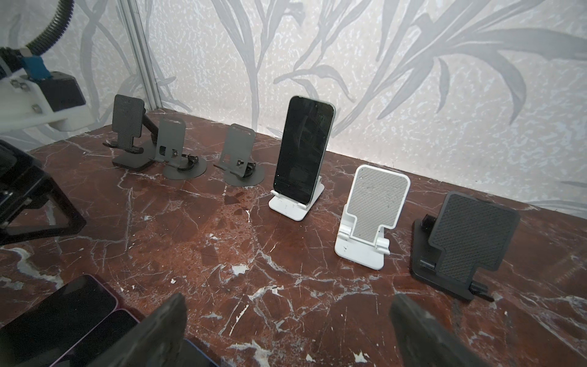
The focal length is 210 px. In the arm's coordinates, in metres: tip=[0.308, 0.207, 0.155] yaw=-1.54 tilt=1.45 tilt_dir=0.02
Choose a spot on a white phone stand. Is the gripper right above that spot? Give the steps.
White phone stand: pixel (293, 208)
Where the gripper would land: below the image
Offset right in the image ~ 0.014 m
Offset up in the image ~ 0.219 m
Image right, in the arm's axes = (cos(yaw), sin(yaw)) = (cos(-1.54), sin(-1.54)) = (0.031, -1.000)
Image up, in the arm's axes = (-sin(yaw), cos(yaw)) = (1.000, 0.031)
Move = offset right * image right + offset up * image up = 0.014 * (0.031, -1.000) + 0.219 * (1.000, 0.031) = (0.219, -0.007) m
Goal = tip + move = (0.308, 0.207) + (0.219, -0.007) = (0.527, 0.200) m
Distance to move = sqrt(0.219**2 + (-0.007)**2) = 0.219 m
Lined up (within 0.02 m)? 0.219 >= 0.02, so no
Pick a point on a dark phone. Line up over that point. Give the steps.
Dark phone: pixel (303, 152)
Where the gripper would land: below the image
Offset right in the image ~ 0.024 m
Offset up in the image ~ 0.234 m
Image right, in the arm's axes = (cos(yaw), sin(yaw)) = (cos(-1.54), sin(-1.54)) = (0.031, -1.000)
Image up, in the arm's axes = (-sin(yaw), cos(yaw)) = (1.000, 0.031)
Move = offset right * image right + offset up * image up = 0.024 * (0.031, -1.000) + 0.234 * (1.000, 0.031) = (0.235, -0.017) m
Goal = tip + move = (0.308, 0.207) + (0.235, -0.017) = (0.543, 0.190) m
Distance to move = sqrt(0.235**2 + (-0.017)**2) = 0.236 m
Already lined up (within 0.02 m)? 0.236 >= 0.02, so no
